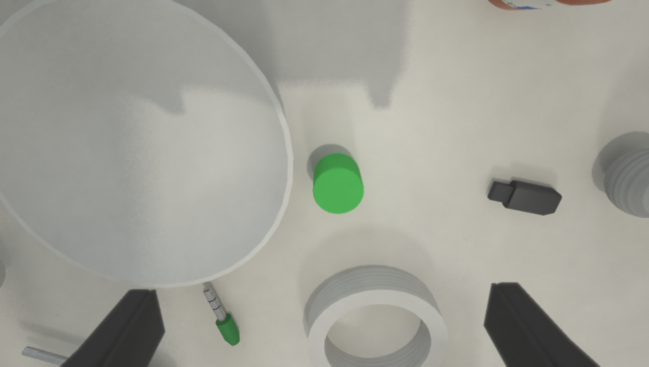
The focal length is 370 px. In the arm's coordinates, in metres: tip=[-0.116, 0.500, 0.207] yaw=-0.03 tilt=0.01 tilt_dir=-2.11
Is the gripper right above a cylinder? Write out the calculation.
Cylinder: at (337, 183)
Going straight down, the gripper lands at: (323, 153)
Gap right in the image ≈ 0.008 m
Gap up in the image ≈ -0.010 m
Image right, in the arm's axes = (cos(yaw), sin(yaw)) = (cos(-0.03), sin(-0.03)) = (1.000, -0.030)
Image up, in the arm's axes = (-sin(yaw), cos(yaw)) = (0.030, 1.000)
Move = gap right · image right + gap up · image up = 0.008 · (1.000, -0.030) + (-0.010) · (0.030, 1.000) = (0.008, -0.010) m
Target = tip + move = (-0.116, 0.500) + (0.008, -0.010) = (-0.108, 0.490) m
Distance to move = √(0.008² + (-0.010)²) = 0.013 m
Lined up (within 0.02 m)? 0.013 < 0.02, so yes
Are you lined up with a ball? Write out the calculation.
Ball: at (629, 183)
Going straight down, the gripper lands at: (323, 153)
Gap right in the image ≈ 0.173 m
Gap up in the image ≈ -0.011 m
Image right, in the arm's axes = (cos(yaw), sin(yaw)) = (cos(-0.03), sin(-0.03)) = (1.000, -0.030)
Image up, in the arm's axes = (-sin(yaw), cos(yaw)) = (0.030, 1.000)
Move = gap right · image right + gap up · image up = 0.173 · (1.000, -0.030) + (-0.011) · (0.030, 1.000) = (0.173, -0.016) m
Target = tip + move = (-0.116, 0.500) + (0.173, -0.016) = (0.057, 0.484) m
Distance to move = √(0.173² + (-0.016)²) = 0.174 m
Lined up (within 0.02 m)? 0.174 ≥ 0.02, so no
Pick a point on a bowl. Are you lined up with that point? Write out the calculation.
Bowl: at (139, 140)
Going straight down, the gripper lands at: (323, 153)
Gap right in the image ≈ -0.110 m
Gap up in the image ≈ 0.012 m
Image right, in the arm's axes = (cos(yaw), sin(yaw)) = (cos(-0.03), sin(-0.03)) = (1.000, -0.030)
Image up, in the arm's axes = (-sin(yaw), cos(yaw)) = (0.030, 1.000)
Move = gap right · image right + gap up · image up = -0.110 · (1.000, -0.030) + 0.012 · (0.030, 1.000) = (-0.110, 0.015) m
Target = tip + move = (-0.116, 0.500) + (-0.110, 0.015) = (-0.226, 0.515) m
Distance to move = √((-0.110)² + 0.015²) = 0.111 m
Lined up (within 0.02 m)? 0.111 ≥ 0.02, so no
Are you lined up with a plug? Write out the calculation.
Plug: at (223, 319)
Going straight down, the gripper lands at: (323, 153)
Gap right in the image ≈ -0.075 m
Gap up in the image ≈ -0.123 m
Image right, in the arm's axes = (cos(yaw), sin(yaw)) = (cos(-0.03), sin(-0.03)) = (1.000, -0.030)
Image up, in the arm's axes = (-sin(yaw), cos(yaw)) = (0.030, 1.000)
Move = gap right · image right + gap up · image up = -0.075 · (1.000, -0.030) + (-0.123) · (0.030, 1.000) = (-0.079, -0.121) m
Target = tip + move = (-0.116, 0.500) + (-0.079, -0.121) = (-0.195, 0.379) m
Distance to move = √((-0.079)² + (-0.121)²) = 0.145 m
Lined up (within 0.02 m)? 0.145 ≥ 0.02, so no
